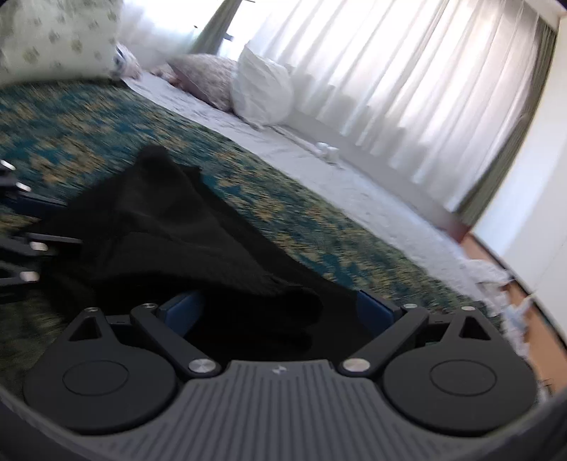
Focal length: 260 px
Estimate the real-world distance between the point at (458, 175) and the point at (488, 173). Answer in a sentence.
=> The distance separating the point at (458, 175) and the point at (488, 173) is roughly 24.1 cm.
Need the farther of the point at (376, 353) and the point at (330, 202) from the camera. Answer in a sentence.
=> Of the point at (376, 353) and the point at (330, 202), the one sitting further away is the point at (330, 202).
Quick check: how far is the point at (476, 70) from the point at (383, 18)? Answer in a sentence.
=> The straight-line distance between the point at (476, 70) and the point at (383, 18) is 72.1 cm.
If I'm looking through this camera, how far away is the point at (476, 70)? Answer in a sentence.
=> In camera coordinates, the point at (476, 70) has a depth of 118.4 cm.
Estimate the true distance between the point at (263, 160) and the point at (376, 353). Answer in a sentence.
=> The distance from the point at (263, 160) to the point at (376, 353) is 64.3 cm.
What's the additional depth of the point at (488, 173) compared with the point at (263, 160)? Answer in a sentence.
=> From the viewpoint, the point at (488, 173) is farther than the point at (263, 160) by approximately 70.9 cm.
